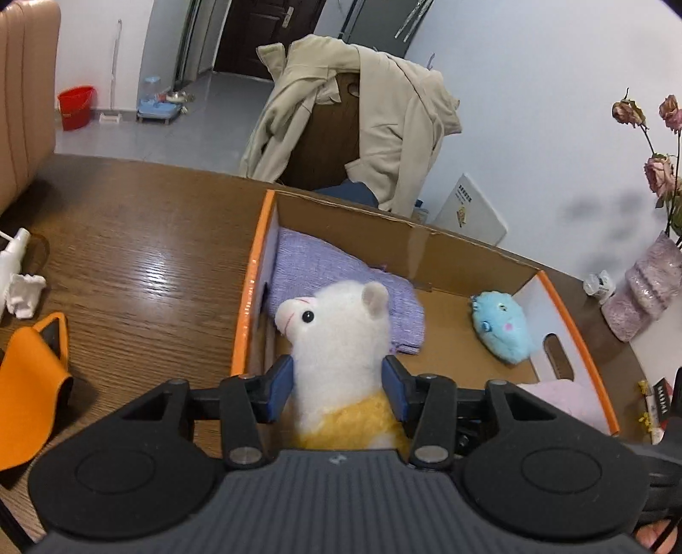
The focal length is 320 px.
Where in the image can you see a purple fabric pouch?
[342, 277]

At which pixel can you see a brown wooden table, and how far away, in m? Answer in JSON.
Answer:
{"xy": [128, 264], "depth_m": 0.230}

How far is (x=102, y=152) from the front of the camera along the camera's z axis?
4.912 ft

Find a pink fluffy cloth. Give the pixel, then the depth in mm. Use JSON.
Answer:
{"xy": [563, 400], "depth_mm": 228}

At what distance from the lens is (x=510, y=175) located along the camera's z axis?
1019 millimetres

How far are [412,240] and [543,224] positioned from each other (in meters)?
0.812

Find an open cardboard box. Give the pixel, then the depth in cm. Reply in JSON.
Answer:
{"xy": [469, 255], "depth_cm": 31.9}

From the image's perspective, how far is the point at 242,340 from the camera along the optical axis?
147 millimetres

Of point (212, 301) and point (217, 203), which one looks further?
point (217, 203)

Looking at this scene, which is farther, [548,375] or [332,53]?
[332,53]

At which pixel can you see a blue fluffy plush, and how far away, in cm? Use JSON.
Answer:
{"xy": [503, 326], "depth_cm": 29.2}

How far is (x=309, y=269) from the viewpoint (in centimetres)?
24.2

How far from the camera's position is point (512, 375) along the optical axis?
0.295 metres

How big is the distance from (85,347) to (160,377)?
65 millimetres

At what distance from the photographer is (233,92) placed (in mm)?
2862

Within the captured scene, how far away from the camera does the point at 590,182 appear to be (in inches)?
26.31

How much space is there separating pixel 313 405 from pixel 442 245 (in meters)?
0.221

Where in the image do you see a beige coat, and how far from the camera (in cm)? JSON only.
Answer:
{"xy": [396, 106], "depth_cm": 76.8}

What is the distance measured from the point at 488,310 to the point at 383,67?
2.417 feet

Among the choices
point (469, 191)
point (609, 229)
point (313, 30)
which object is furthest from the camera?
point (313, 30)

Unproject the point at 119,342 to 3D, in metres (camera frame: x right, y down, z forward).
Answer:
(-0.157, 0.041, 0.185)

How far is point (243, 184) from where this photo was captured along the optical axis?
0.366 meters

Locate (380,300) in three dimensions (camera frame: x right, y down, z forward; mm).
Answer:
(23, 9, 184)
